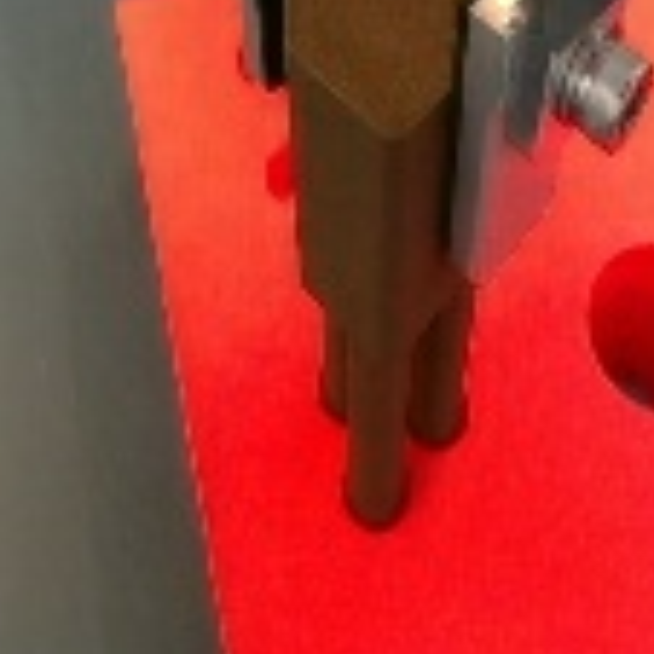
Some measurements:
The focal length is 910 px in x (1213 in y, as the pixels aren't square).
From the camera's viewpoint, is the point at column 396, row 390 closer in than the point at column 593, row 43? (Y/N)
N
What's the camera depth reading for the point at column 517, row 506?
19.6 cm
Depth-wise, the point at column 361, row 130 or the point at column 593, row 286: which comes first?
The point at column 361, row 130
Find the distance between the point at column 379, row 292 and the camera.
13.9 cm
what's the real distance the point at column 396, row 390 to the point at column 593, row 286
7.8 cm
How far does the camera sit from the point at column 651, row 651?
18.4 cm
